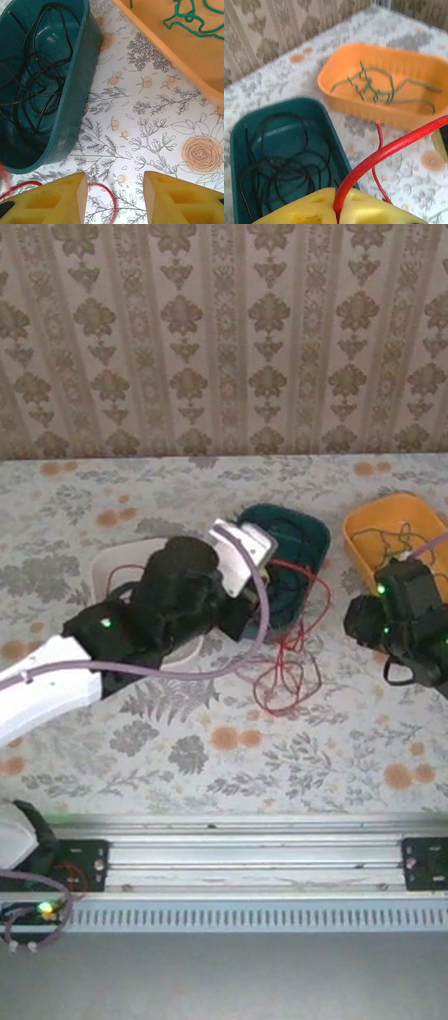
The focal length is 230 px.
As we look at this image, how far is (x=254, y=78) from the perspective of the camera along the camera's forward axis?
55.3cm

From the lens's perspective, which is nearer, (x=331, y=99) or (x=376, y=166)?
(x=376, y=166)

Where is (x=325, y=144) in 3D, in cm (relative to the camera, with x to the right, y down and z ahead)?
(-1.9, 6.0, 41.1)

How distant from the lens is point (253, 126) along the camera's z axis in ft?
1.322

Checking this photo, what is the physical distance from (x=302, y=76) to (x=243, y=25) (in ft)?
0.561

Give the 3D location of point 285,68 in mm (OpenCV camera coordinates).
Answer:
(-127, -108, 567)

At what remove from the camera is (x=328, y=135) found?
1.272ft

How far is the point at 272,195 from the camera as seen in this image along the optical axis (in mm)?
360

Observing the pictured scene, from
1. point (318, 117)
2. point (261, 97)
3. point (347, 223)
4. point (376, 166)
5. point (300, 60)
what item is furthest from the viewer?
point (300, 60)

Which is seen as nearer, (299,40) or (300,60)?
(300,60)

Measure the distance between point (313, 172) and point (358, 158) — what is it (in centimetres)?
8.0

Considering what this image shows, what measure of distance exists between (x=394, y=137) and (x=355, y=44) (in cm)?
21.7

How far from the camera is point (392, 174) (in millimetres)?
369

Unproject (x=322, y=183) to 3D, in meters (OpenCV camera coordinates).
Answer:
(-0.022, 0.117, 0.366)

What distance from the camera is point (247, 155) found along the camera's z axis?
15.29 inches

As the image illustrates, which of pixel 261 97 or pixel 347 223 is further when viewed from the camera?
pixel 261 97

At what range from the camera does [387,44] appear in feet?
1.944

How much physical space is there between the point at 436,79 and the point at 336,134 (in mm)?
257

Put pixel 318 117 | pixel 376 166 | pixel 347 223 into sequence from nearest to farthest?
pixel 347 223
pixel 376 166
pixel 318 117

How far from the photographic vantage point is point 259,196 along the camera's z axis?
359mm

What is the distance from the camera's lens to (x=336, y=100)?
415mm

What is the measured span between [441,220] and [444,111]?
16.3 centimetres
